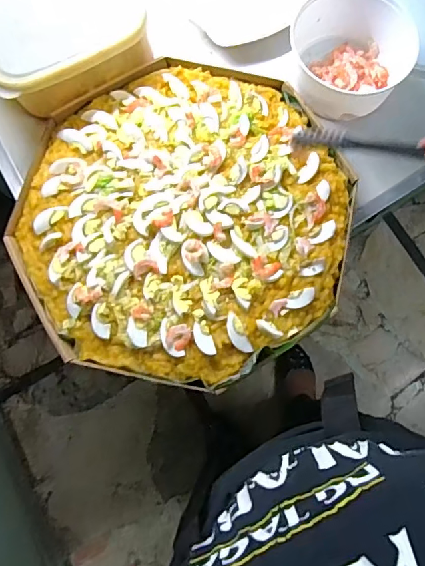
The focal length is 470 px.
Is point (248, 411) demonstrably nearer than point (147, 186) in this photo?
No

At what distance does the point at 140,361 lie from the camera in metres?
0.564

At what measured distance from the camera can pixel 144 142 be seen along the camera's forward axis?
1.932ft

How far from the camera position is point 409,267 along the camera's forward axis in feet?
4.197

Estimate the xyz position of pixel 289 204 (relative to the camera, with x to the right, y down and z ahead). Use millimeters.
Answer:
(96, -100, 570)

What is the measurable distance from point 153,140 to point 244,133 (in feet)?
0.388

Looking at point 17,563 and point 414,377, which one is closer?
point 17,563

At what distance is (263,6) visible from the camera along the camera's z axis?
25.34 inches

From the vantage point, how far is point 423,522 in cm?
23.5

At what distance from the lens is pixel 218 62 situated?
25.72 inches

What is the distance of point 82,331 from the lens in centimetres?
57.1

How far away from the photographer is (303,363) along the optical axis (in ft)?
4.122

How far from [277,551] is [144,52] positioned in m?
0.584

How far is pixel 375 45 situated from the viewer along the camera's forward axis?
61.4cm

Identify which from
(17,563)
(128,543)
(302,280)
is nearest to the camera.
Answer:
(302,280)

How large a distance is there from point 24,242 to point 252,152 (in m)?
0.301

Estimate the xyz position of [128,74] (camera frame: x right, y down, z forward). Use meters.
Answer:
(-0.117, -0.288, 0.616)

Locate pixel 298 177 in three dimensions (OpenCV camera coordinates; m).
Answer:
(0.111, -0.137, 0.577)

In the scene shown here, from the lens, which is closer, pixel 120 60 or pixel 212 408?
pixel 120 60

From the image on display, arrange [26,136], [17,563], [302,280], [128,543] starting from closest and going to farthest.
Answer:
[302,280], [26,136], [17,563], [128,543]

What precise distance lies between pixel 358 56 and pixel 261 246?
0.321 m

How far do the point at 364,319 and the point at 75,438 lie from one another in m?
0.808

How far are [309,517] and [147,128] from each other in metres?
0.473
